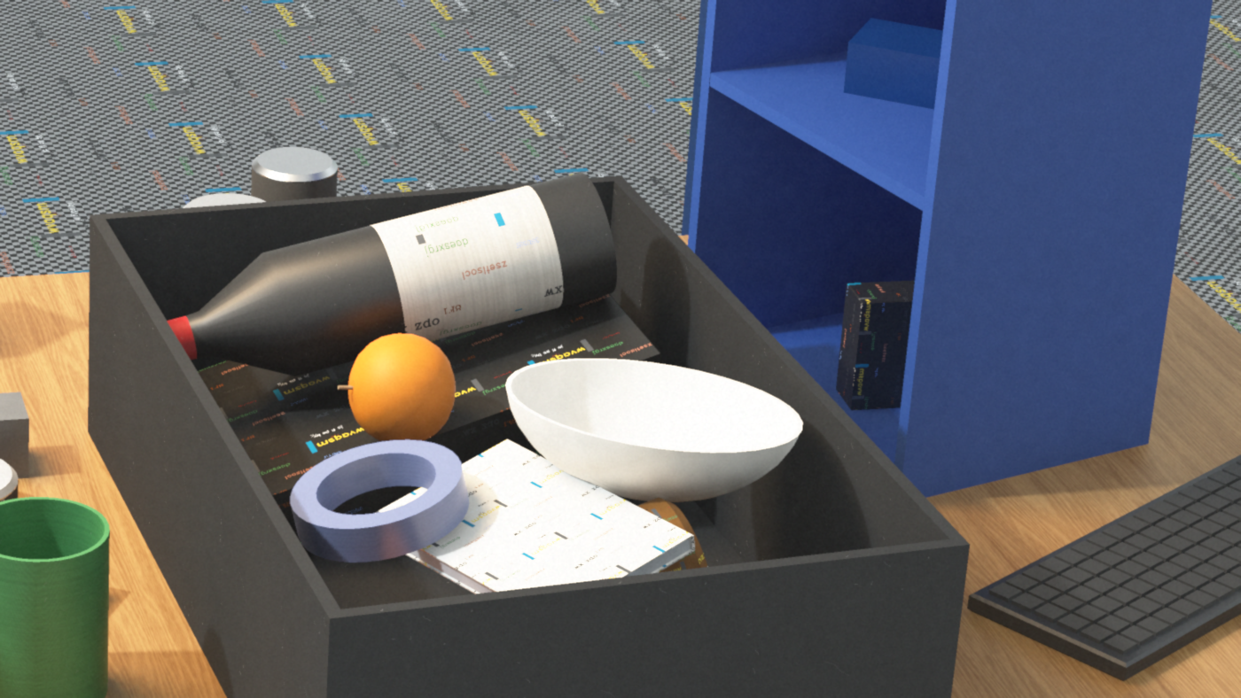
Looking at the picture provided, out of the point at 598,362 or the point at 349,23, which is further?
the point at 349,23

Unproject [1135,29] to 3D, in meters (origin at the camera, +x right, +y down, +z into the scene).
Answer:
(0.362, -0.225, 2.534)

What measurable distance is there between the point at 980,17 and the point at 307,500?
0.584 m

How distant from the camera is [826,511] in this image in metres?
2.344

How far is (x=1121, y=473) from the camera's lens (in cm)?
266.1

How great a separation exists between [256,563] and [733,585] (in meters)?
0.292

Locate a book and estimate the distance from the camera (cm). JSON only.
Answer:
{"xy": [544, 529], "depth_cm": 222.4}

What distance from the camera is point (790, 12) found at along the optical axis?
2.719m

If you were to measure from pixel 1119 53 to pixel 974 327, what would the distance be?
0.715ft

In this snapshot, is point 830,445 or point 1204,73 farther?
point 1204,73

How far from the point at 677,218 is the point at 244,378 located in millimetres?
3005

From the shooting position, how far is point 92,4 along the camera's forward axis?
6.221 metres

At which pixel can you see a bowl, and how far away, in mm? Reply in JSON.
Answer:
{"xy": [651, 420], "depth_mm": 2388}

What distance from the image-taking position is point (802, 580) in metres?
2.134

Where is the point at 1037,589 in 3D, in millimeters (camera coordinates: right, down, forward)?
(283, 163, 2448)

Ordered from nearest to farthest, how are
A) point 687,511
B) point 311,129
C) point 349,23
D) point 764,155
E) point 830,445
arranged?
point 830,445
point 687,511
point 764,155
point 311,129
point 349,23

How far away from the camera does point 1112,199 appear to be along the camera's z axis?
2588 mm

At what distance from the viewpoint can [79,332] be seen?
275.9 cm

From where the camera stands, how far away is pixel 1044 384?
103.31 inches
